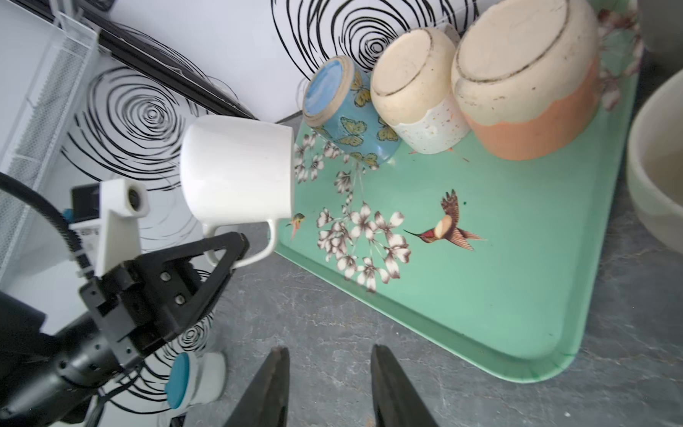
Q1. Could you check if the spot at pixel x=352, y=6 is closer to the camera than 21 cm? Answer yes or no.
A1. no

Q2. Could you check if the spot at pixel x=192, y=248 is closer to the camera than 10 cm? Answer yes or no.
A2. no

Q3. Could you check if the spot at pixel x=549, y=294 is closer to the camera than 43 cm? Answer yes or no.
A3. yes

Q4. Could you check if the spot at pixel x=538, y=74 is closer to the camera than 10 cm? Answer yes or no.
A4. no

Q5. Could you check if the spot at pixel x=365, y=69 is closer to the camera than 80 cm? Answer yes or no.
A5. yes

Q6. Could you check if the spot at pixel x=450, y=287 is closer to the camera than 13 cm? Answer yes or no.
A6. no

